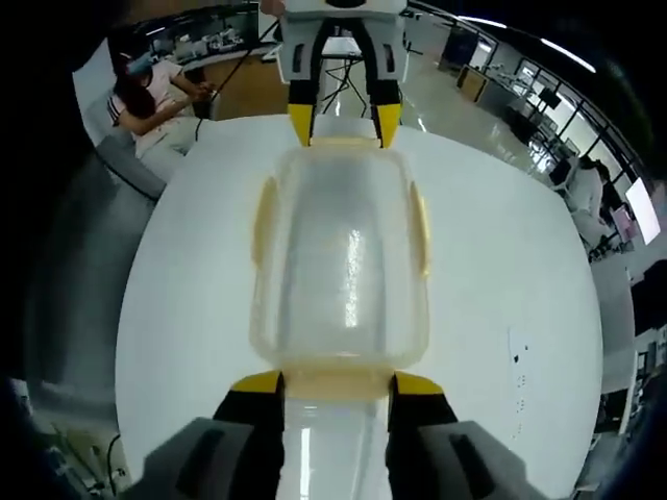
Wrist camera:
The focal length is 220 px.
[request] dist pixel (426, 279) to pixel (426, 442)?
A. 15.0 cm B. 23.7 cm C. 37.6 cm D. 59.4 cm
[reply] B.
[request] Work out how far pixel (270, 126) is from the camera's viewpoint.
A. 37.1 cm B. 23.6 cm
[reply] A.
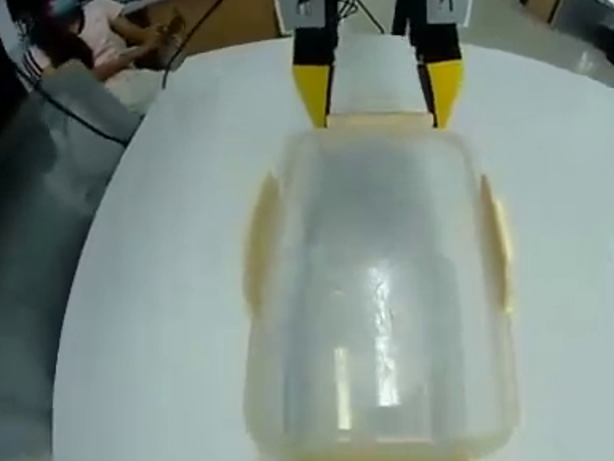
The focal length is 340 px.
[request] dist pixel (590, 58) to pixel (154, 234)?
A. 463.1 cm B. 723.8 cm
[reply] A.
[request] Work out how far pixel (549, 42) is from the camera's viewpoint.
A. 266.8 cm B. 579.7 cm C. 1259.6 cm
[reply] A.
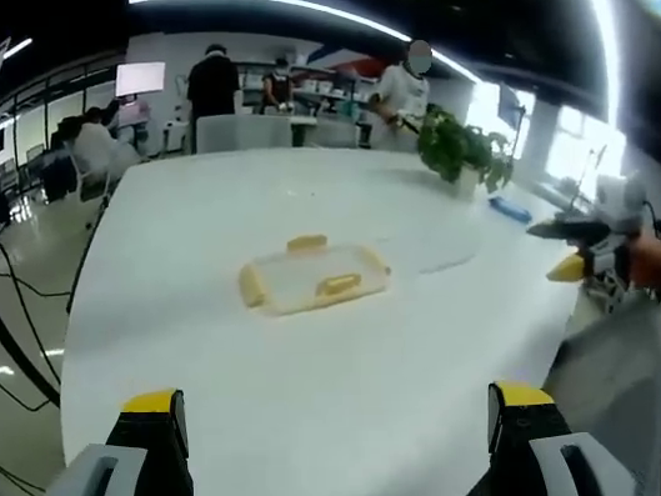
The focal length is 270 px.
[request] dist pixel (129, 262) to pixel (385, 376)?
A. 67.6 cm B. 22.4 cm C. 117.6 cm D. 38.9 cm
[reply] D.
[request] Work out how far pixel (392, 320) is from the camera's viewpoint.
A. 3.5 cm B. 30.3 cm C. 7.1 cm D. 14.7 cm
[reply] B.
